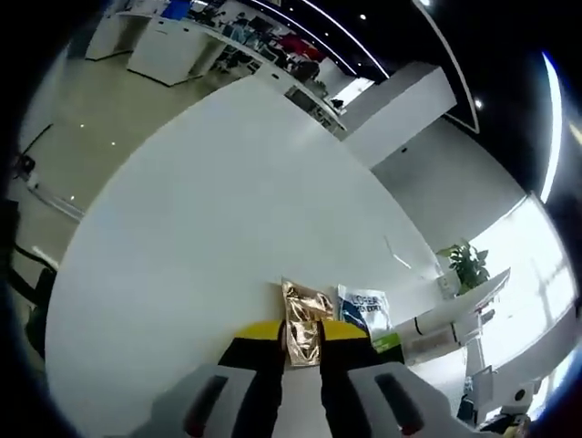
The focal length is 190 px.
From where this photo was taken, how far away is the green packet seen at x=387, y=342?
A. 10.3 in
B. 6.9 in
B

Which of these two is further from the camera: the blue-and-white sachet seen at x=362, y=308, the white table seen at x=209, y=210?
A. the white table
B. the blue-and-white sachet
B

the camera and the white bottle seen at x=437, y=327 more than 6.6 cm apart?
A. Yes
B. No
A

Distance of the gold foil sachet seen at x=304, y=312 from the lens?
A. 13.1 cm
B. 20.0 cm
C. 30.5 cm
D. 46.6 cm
A

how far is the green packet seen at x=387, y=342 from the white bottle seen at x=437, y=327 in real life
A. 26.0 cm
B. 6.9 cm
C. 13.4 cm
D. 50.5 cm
B

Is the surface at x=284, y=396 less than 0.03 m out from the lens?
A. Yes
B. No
B

